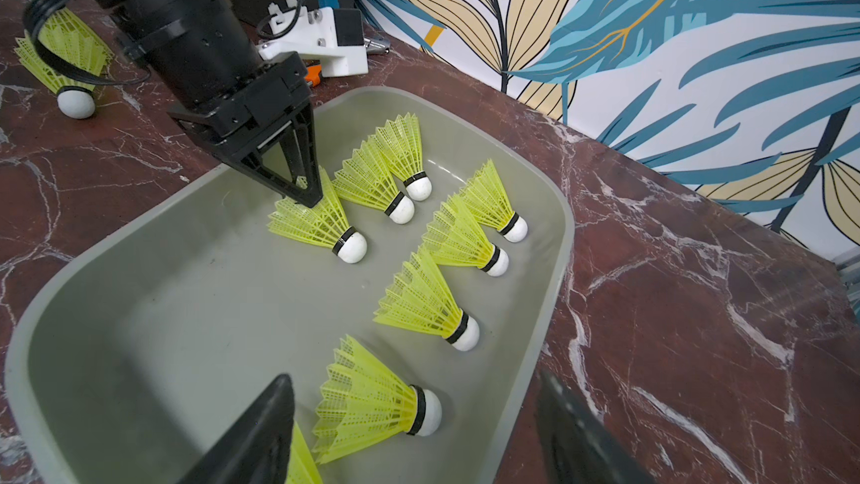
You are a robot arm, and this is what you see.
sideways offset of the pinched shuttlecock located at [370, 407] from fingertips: 0.026m to the left
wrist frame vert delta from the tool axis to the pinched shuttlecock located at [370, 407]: 0.099m down
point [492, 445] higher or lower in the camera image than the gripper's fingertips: lower
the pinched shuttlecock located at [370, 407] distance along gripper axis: 0.061m
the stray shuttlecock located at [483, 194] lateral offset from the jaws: 0.064m to the right
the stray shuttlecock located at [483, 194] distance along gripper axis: 0.228m
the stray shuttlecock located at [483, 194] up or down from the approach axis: down
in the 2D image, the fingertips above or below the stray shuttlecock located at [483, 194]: below
